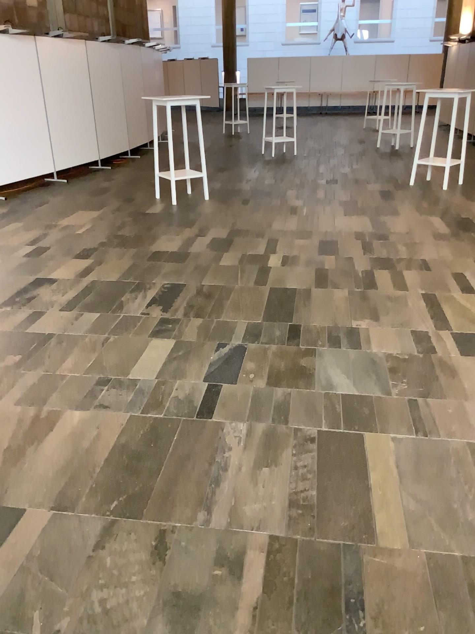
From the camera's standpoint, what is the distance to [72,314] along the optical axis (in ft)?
11.3

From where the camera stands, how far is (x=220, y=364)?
284 centimetres

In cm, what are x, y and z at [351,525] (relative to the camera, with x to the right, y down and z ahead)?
(40, 74, 181)

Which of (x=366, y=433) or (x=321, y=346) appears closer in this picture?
(x=366, y=433)

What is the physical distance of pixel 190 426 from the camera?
2354 millimetres

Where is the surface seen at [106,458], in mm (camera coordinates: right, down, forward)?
(-535, 608, 2158)

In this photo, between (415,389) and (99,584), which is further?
(415,389)

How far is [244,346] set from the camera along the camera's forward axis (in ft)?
9.89

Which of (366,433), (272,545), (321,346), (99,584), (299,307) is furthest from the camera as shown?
(299,307)

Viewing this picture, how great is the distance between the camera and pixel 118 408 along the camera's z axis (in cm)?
248

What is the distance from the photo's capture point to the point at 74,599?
1577mm

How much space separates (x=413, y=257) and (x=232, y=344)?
2083 millimetres

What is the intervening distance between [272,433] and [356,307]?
147 cm

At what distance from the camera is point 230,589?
1.60 metres

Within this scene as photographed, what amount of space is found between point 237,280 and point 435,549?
8.36 feet

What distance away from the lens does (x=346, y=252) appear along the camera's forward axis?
177 inches

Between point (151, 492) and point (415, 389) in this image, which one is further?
point (415, 389)

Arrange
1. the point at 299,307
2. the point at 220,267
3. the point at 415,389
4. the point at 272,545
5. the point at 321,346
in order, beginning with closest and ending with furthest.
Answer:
the point at 272,545
the point at 415,389
the point at 321,346
the point at 299,307
the point at 220,267

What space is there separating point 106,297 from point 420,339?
2.11m

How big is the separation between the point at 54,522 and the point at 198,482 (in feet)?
1.73

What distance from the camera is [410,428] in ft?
7.52

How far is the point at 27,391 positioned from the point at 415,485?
6.10ft

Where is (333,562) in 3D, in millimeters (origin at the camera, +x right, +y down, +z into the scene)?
(311, 805, 1677)
